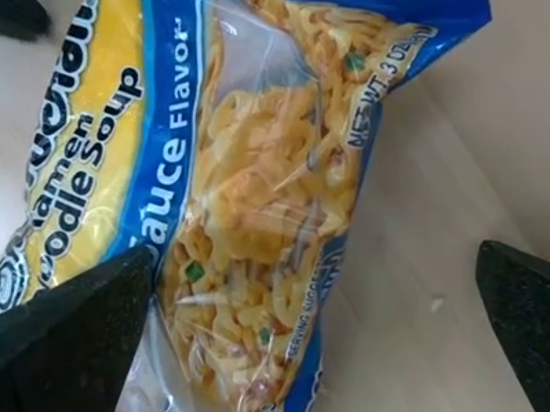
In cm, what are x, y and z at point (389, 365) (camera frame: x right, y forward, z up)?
(3.0, 12.0, -4.2)

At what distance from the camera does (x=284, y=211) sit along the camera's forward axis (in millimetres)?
94

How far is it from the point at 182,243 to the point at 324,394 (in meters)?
0.06

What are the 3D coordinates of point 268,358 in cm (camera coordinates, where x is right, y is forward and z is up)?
(-0.2, 9.8, -3.3)

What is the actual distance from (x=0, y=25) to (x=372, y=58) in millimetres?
138

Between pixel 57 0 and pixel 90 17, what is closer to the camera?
pixel 90 17

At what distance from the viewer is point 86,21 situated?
0.378 feet

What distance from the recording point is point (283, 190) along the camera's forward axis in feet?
0.31

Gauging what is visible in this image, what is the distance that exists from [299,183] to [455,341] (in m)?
0.06

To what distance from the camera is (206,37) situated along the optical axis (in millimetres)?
102

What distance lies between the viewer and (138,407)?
11.0cm

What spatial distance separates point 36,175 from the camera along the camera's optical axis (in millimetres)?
122

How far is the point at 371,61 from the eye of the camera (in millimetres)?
87

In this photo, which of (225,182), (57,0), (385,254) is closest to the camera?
(225,182)

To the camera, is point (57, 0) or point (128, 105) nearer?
point (128, 105)

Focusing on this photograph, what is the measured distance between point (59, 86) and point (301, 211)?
0.08 metres

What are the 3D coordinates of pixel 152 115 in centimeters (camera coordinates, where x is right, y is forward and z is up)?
(-3.0, 10.7, 2.2)

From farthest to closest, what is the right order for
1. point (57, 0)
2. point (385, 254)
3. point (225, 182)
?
point (57, 0)
point (385, 254)
point (225, 182)

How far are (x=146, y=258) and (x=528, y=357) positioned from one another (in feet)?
0.28

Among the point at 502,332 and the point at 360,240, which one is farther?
the point at 360,240

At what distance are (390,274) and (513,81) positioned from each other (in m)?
0.06

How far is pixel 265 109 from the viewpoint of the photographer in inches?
3.75

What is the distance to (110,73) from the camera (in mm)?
112
